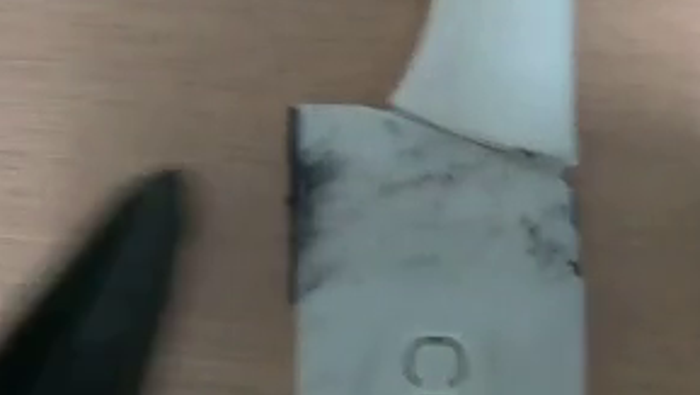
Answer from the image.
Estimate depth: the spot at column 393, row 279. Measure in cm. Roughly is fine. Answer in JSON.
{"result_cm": 12}

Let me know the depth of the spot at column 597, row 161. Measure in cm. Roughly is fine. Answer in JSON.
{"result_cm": 14}

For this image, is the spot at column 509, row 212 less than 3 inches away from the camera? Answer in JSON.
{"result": false}

